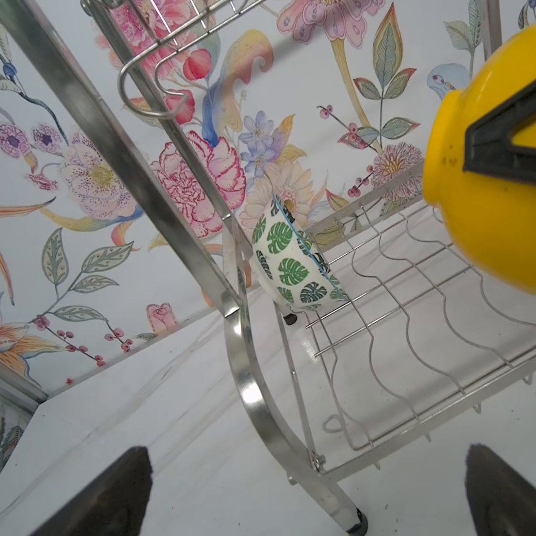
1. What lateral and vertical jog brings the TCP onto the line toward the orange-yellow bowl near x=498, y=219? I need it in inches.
right: 2.9in, up: 2.0in
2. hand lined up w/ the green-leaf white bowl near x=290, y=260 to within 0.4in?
no
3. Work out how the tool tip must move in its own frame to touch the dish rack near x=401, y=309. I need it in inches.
right: 4.1in, down: 3.8in, forward: 9.5in
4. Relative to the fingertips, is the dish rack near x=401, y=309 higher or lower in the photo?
higher
